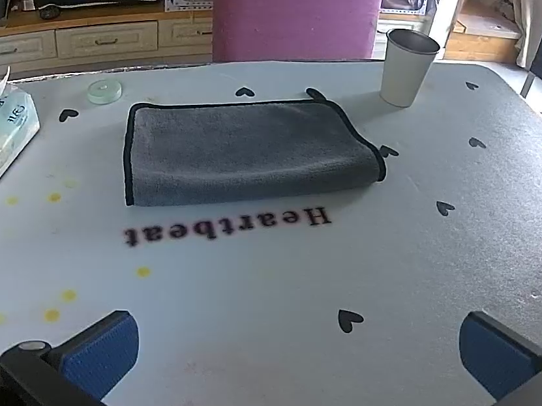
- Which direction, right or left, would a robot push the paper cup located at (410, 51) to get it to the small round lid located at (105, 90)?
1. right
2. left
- 2
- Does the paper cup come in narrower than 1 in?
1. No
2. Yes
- 1
